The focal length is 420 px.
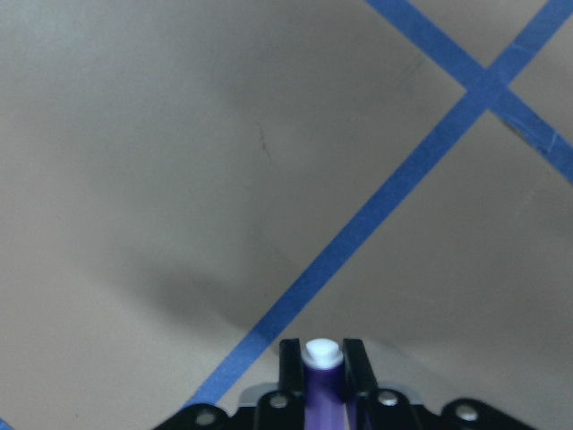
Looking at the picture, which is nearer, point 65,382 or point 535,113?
point 535,113

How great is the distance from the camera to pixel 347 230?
164 millimetres

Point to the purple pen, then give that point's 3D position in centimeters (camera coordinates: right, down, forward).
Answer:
(323,386), at (1.0, 5.1, 12.5)

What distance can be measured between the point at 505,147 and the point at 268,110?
0.301 ft

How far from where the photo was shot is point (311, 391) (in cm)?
12.5

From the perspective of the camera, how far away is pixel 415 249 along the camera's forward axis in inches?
6.45

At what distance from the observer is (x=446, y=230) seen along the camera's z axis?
0.162 metres

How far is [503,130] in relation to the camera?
0.516 ft

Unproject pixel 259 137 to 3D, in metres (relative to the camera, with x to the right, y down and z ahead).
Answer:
(-0.012, -0.031, 0.162)

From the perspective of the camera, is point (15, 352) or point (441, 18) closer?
point (441, 18)

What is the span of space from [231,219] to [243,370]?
0.064 meters

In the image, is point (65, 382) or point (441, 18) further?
point (65, 382)

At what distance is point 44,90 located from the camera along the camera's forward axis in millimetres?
165

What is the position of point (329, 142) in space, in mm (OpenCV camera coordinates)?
(16, -29, 161)

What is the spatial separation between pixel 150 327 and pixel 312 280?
0.232 ft

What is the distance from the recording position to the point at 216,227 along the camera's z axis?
167 mm

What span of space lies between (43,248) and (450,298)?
168mm

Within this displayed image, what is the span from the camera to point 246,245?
0.549ft
